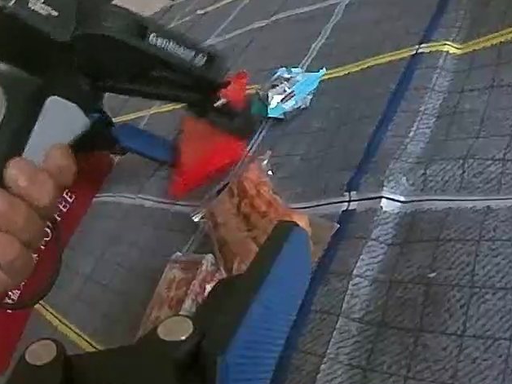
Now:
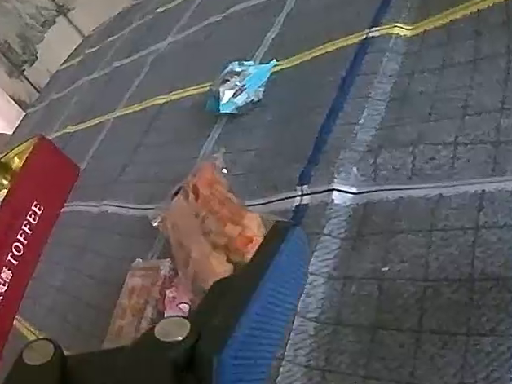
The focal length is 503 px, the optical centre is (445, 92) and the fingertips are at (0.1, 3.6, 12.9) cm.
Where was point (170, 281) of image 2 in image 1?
[211, 276]
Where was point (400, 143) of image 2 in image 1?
[450, 156]
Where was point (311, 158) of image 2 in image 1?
[361, 166]
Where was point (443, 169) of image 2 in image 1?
[491, 183]
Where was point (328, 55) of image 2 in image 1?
[378, 68]
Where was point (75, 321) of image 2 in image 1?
[105, 310]
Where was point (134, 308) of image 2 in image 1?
[172, 300]
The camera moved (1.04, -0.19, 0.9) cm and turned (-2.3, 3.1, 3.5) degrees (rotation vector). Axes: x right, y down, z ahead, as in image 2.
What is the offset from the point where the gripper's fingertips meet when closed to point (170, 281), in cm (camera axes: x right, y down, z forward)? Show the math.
In image 1: (211, 276)
Lens distortion: too large to triangulate
Estimated depth ≈ 18.0 cm
Right of the camera ≈ -11.7 cm
Down from the camera ≈ 8.0 cm
From the fingertips = (right, down, depth) − fingertips = (-11.7, 8.0, 18.0) − (0.1, 3.6, 12.9) = (-11.8, 4.4, 5.1) cm
Between the fingers? no
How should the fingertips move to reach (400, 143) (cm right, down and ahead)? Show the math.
In image 1: (450, 156)
Lens distortion: small
Without the rotation = (450, 156) rotated by (2.3, -3.1, -3.5) degrees = (426, 136)
Disparity in x = 426 − 400 = 26 px
Pixels from centre = 426 − 445 = -19 px
Depth = (focal length × move right − pixels from centre × move ahead) ÷ disparity = (503 × 1.04 − (-19) × 0.9) ÷ 26 = (523.12 − (-17.1)) ÷ 26 = 540.22 ÷ 26 = 20.8 cm
Right of the camera = (x − centre x) × depth ÷ focal length = (400 − 445) × 20.8 ÷ 503 = -1.9 cm
Down from the camera = (y − centre y) × depth ÷ focal length = (143 − 92) × 20.8 ÷ 503 = 2.1 cm
From the fingertips = (right, down, depth) − fingertips = (-1.9, 2.1, 20.8) − (0.1, 3.6, 12.9) = (-2.0, -1.5, 7.9) cm
Between the fingers? no
